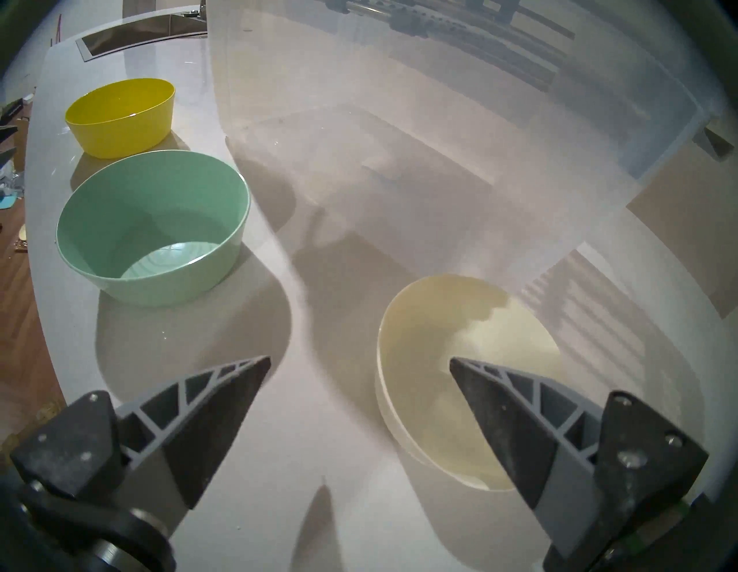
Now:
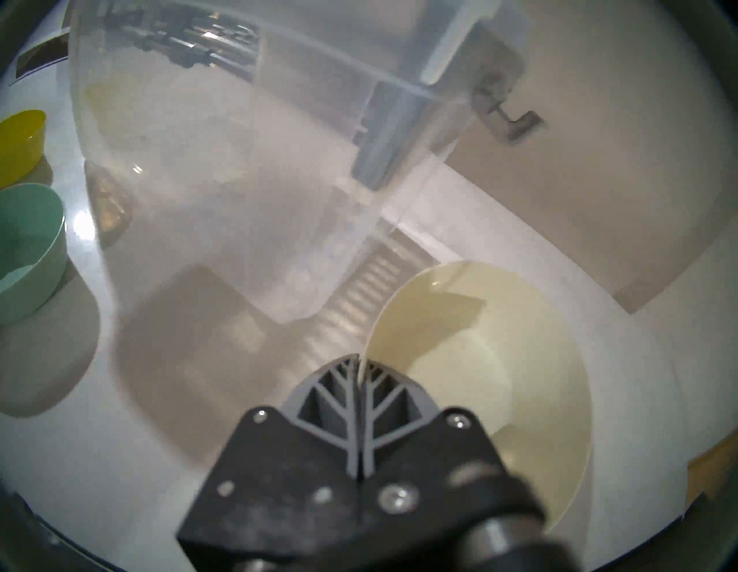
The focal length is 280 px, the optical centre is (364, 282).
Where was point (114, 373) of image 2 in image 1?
[315, 362]
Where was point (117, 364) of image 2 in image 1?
[317, 353]
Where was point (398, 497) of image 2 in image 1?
moved
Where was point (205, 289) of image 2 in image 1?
[386, 276]
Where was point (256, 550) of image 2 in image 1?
on the gripper
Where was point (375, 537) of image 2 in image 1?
on the gripper
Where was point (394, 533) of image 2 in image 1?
on the gripper
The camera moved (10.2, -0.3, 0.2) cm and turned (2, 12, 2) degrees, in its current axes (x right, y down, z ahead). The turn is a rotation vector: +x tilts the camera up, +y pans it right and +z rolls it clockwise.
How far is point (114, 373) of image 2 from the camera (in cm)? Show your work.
In image 1: (315, 362)
Lens distortion: too large to triangulate
Depth by eye ≈ 15.8 cm
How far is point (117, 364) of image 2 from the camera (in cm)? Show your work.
In image 1: (317, 353)
Lens distortion: too large to triangulate
Depth by eye ≈ 16.2 cm
